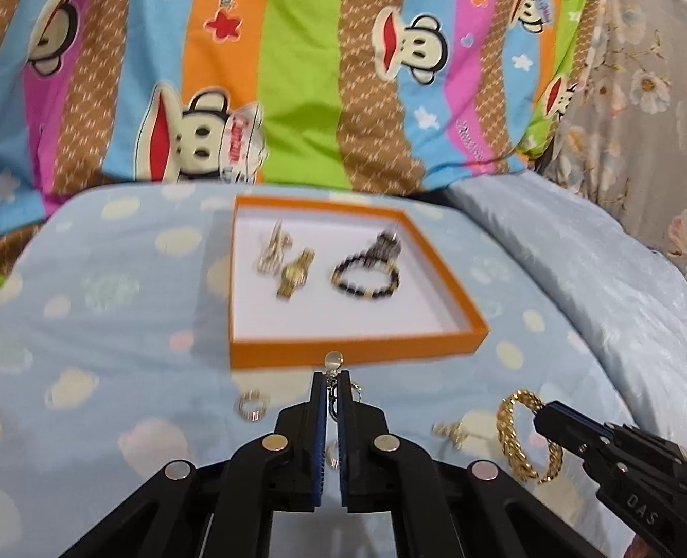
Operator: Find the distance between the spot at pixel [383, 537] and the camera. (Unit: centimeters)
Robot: The spot at pixel [383, 537] sits about 13.4 centimeters away.
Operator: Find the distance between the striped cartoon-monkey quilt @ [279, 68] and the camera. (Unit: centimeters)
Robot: The striped cartoon-monkey quilt @ [279, 68] sits about 45.0 centimeters away.
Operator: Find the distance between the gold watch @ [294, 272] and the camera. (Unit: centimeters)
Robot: The gold watch @ [294, 272] sits about 28.1 centimeters away.
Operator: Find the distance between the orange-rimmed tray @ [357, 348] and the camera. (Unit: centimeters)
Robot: The orange-rimmed tray @ [357, 348] sits about 21.0 centimeters away.
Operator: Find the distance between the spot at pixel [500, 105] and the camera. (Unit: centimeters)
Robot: The spot at pixel [500, 105] sits about 69.9 centimeters away.
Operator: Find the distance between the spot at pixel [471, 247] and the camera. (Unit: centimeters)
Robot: The spot at pixel [471, 247] sits about 43.7 centimeters away.
